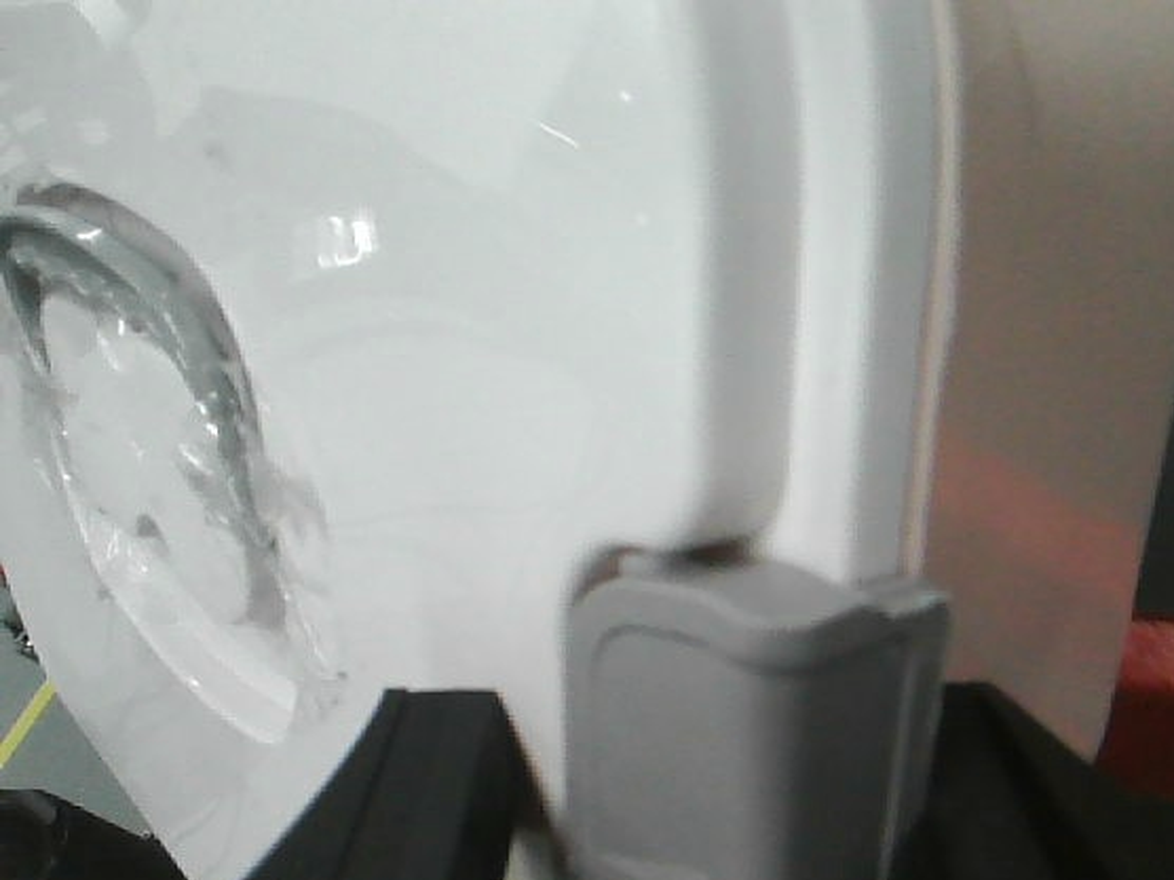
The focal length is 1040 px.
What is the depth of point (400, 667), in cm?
12.5
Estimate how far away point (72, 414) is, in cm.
17.7
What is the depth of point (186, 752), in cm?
19.8
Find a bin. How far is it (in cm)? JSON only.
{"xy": [467, 277], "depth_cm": 9.4}
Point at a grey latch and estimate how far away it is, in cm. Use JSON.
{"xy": [740, 826], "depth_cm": 8.2}
